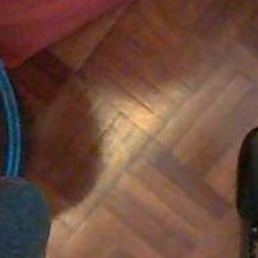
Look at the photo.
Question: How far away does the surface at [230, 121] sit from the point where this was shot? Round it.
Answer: about 63 centimetres

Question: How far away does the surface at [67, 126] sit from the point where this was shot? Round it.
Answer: about 66 centimetres

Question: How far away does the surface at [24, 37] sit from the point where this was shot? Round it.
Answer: about 57 centimetres

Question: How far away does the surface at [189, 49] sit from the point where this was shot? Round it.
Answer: about 64 centimetres

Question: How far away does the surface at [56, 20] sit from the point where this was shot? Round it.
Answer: about 57 centimetres

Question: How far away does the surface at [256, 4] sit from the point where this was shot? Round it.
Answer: about 63 centimetres

